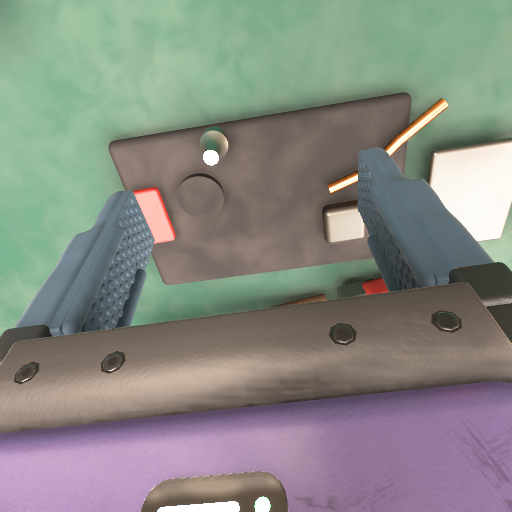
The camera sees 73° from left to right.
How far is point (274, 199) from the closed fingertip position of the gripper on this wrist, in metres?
0.13

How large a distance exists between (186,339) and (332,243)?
235 millimetres

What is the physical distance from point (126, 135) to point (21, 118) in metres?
0.07

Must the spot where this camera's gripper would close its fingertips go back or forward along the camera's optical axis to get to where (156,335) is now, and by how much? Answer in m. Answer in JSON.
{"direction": "back", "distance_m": 0.083}

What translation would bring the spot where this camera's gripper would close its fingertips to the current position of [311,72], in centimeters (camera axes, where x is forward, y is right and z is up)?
(8.3, 4.1, 10.0)

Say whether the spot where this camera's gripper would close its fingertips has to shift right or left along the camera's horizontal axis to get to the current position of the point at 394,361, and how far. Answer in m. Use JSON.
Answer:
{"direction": "right", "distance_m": 0.026}

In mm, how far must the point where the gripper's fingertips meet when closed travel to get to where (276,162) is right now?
118

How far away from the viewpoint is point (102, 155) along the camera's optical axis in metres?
0.27

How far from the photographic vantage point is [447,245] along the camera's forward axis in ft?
0.28

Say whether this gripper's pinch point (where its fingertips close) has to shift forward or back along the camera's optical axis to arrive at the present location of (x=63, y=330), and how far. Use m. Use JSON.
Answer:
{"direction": "back", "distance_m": 0.061}

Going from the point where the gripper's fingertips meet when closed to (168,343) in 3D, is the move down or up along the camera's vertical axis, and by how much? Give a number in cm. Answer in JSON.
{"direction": "down", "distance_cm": 4.2}

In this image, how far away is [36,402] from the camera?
0.202 feet

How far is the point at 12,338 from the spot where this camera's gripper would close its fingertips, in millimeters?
98

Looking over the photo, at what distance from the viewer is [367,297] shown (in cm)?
6.7

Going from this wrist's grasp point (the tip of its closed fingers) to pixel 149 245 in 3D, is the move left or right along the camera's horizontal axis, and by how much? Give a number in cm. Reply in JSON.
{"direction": "left", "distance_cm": 4.5}

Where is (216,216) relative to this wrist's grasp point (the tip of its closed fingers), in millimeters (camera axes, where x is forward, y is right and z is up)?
(134, -29, 8)

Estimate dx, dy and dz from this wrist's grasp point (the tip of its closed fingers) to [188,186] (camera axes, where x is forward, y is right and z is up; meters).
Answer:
(0.111, -0.048, 0.028)

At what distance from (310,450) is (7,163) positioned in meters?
0.31

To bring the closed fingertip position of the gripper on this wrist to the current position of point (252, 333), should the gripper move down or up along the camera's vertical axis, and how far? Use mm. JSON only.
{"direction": "down", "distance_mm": 40}

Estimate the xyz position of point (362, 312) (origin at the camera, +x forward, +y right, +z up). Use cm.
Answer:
(6.4, 2.0, -1.1)
